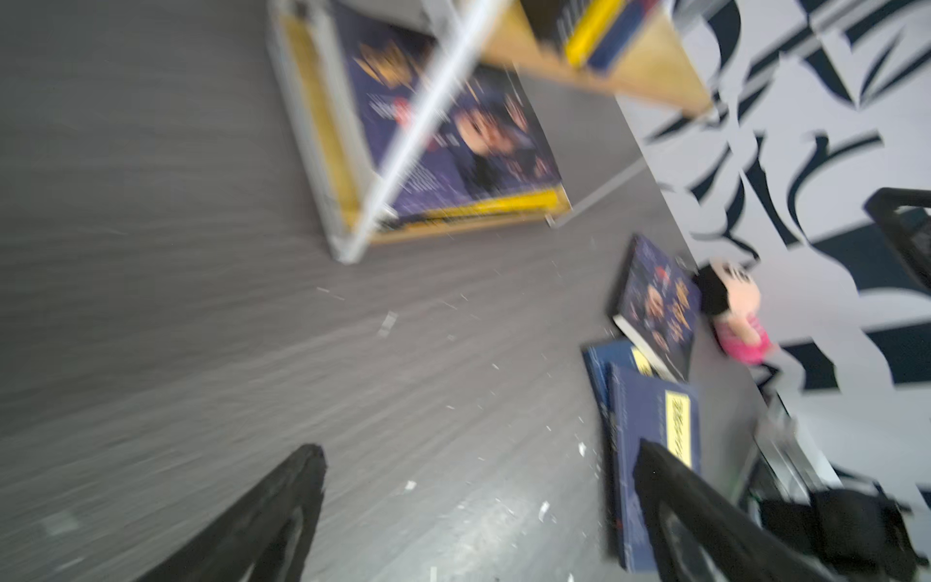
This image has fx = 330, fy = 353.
Q: if the gripper stays where it is, does the cover at 486,158 have to go left to line up with it?
A: yes
Q: The cover at 486,158 won't move. To reach it, does the yellow label at 677,401 go up or down in the image?
A: up
Q: hey, quick one: which side does the yellow label at 677,401 need to scoot toward to be centred horizontally in the picture?
A: left
Q: does moving the cover at 486,158 to the yellow label at 677,401 mean bringing it closer to the camera or farther from the camera?
A: farther
